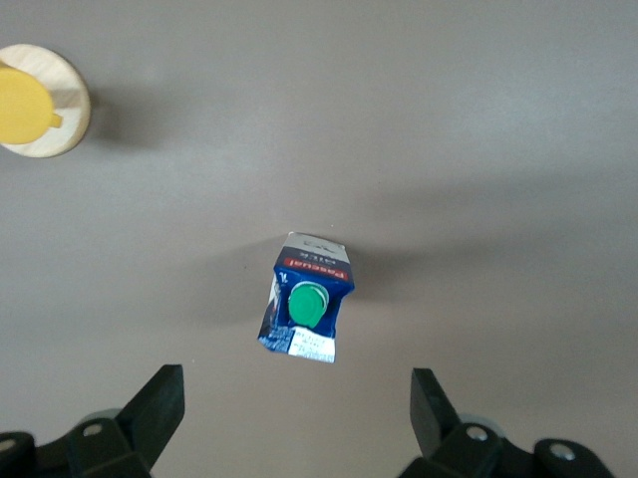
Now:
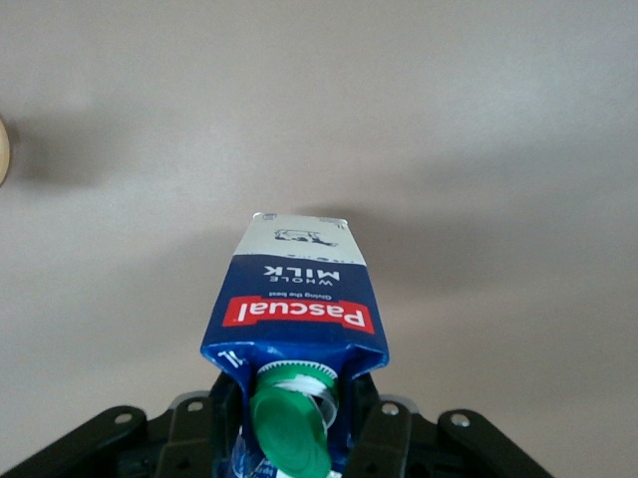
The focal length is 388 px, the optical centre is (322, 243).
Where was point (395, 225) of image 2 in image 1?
[406, 204]
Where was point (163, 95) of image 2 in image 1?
[223, 77]
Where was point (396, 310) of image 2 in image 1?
[400, 277]
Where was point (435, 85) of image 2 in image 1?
[450, 88]
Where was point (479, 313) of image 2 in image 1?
[471, 286]
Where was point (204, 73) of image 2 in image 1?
[259, 62]
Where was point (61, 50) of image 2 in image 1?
[142, 33]
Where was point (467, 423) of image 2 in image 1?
on the gripper
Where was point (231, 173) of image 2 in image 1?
[273, 148]
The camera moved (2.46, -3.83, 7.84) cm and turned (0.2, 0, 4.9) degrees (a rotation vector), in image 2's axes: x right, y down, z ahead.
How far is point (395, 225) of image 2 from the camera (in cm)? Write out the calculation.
Same point in image 1: (406, 204)
Lens distortion: small
Corrected for the turn = (406, 204) rotated by (-0.2, 0, -4.9) degrees = (402, 198)
Shift in y = 198 - 225 = -27 px
Pixels from centre = 198 - 243 = -45 px
Depth = (focal length × move down - pixels from centre × move ahead) / shift = (388 × (-3.83) - (-45) × 7.84) / (-27) = (-1486.04 - (-352.8)) / (-27) = -1133.24 / (-27) = 42.0 cm
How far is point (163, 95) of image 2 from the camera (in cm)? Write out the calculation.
Same point in image 1: (223, 77)
Lens distortion: small
Corrected for the turn = (223, 77) rotated by (-0.2, 0, -4.9) degrees = (209, 88)
Shift in x = 209 - 163 = 46 px
Pixels from centre = 209 - 322 = -113 px
Depth = (focal length × move right - pixels from centre × move ahead) / shift = (388 × 2.46 - (-113) × 7.84) / 46 = (954.48 - (-885.92)) / 46 = 1840.4 / 46 = 40.0 cm
